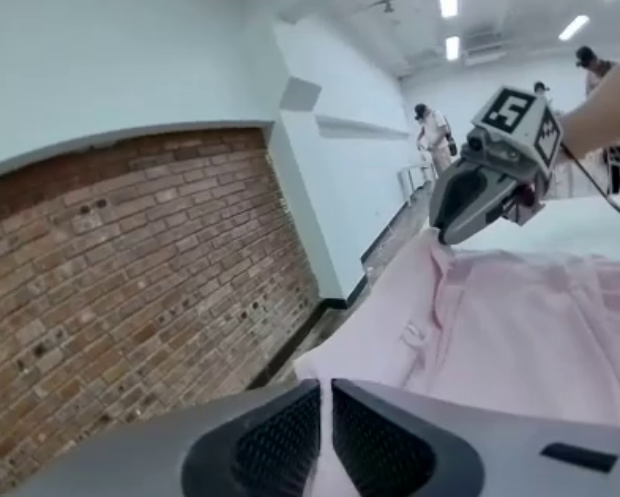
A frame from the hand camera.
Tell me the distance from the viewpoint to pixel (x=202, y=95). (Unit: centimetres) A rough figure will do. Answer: 103 centimetres from the camera.
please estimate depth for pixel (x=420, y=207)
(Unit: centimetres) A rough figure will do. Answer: It's 395 centimetres away.
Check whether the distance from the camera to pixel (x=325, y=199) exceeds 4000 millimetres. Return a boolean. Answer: false
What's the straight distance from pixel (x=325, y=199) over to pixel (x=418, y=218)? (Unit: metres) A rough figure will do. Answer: Estimated: 2.33 metres.
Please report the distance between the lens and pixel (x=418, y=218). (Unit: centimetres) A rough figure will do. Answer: Somewhere near 342 centimetres.
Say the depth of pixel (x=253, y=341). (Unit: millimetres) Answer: Pixel (x=253, y=341) sits about 1257 millimetres away.
